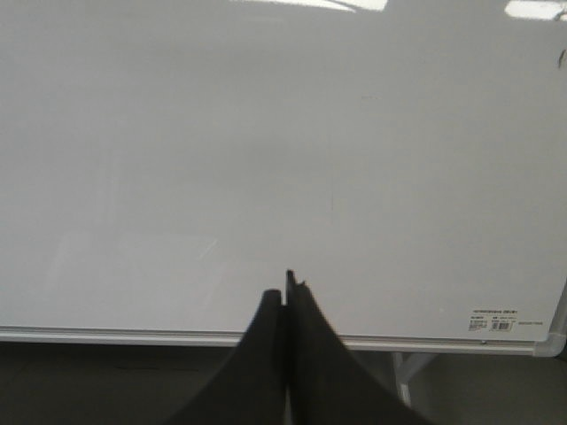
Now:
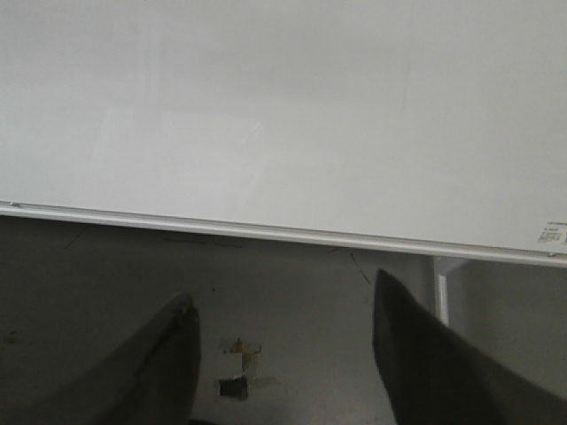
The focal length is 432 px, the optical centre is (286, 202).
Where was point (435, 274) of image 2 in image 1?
[397, 382]
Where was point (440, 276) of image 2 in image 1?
[402, 385]
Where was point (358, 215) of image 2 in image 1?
hidden
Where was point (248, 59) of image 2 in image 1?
[200, 180]
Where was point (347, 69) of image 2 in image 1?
[284, 185]
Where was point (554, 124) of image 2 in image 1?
[458, 224]
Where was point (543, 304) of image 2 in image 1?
[505, 407]
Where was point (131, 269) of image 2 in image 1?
[78, 404]
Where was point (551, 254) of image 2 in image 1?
[483, 341]
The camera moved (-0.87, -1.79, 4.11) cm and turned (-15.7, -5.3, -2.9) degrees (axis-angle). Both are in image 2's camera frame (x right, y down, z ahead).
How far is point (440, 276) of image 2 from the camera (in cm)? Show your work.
In image 1: (402, 385)
Lens distortion: small
Corrected for the turn = (402, 385) rotated by (15.7, 5.3, 2.9) degrees = (430, 266)
Parallax in x = 430 − 440 = -10 px
Pixels from centre = 430 − 286 = 144 px
Depth = (focal length × move right − pixels from centre × move ahead) ÷ parallax = (432 × (-0.87) − 144 × 4.11) ÷ (-10) = (-375.84 − 591.84) ÷ (-10) = -967.68 ÷ (-10) = 96.8 cm
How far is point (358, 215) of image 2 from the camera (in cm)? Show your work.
In image 1: hidden, so can't triangulate
Estimated depth ≈ 38.9 cm
